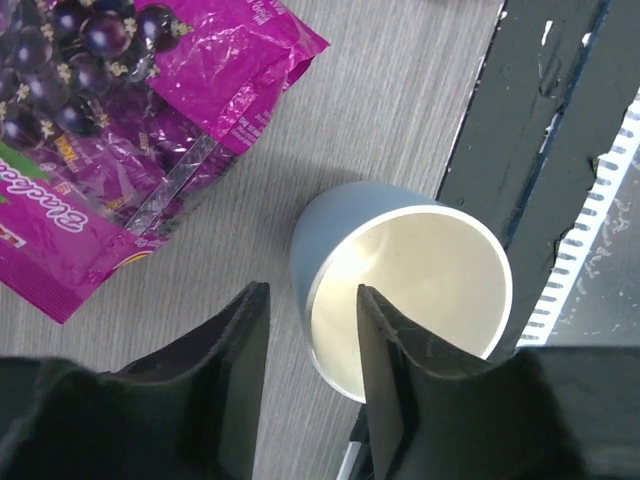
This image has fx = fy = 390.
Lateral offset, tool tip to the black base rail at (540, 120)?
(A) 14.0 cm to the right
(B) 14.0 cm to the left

A

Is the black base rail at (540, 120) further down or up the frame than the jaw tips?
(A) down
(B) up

B

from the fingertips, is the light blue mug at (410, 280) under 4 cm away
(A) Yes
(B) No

B

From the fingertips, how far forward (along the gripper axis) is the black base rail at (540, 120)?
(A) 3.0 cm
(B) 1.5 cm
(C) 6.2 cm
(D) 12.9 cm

D

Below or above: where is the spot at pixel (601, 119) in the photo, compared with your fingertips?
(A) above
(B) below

A

